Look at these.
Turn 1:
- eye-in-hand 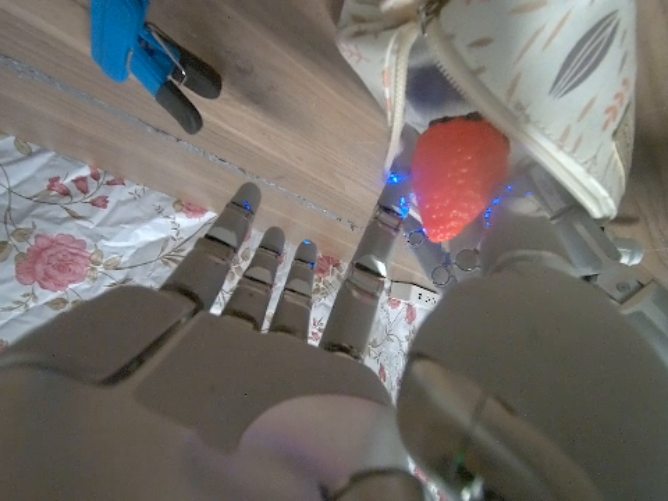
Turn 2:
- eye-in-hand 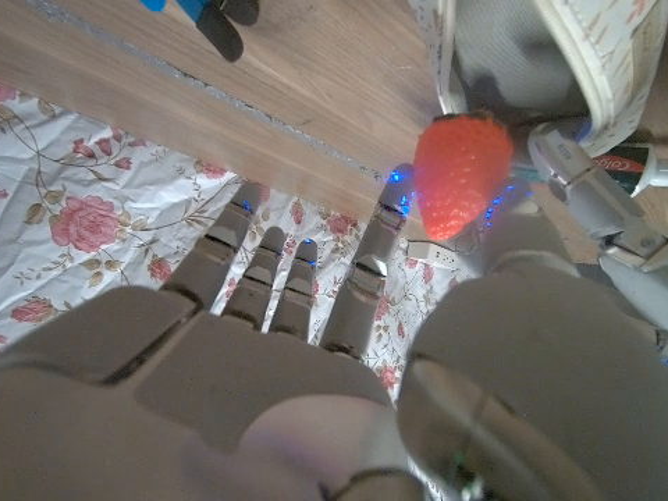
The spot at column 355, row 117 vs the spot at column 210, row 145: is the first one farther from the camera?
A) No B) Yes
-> A
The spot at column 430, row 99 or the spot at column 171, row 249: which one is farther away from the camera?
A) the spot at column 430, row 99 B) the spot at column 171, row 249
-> B
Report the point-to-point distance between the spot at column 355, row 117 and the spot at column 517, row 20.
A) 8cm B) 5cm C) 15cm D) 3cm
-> C
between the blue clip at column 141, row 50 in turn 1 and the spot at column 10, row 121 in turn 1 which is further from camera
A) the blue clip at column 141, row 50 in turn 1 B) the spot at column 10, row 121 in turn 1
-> B
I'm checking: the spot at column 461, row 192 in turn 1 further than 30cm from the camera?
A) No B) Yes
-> A
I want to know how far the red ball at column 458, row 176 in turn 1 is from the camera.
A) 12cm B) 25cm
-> A
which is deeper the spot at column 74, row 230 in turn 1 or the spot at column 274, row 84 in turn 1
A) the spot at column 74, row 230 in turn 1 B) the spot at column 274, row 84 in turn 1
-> A
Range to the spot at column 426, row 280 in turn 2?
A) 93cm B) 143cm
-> A
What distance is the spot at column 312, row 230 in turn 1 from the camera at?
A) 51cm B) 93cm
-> A
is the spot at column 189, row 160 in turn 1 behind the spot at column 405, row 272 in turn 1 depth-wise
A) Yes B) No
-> B
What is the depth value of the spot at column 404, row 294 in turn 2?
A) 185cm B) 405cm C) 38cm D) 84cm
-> D
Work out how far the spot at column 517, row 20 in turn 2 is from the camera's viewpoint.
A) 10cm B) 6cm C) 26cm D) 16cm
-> D
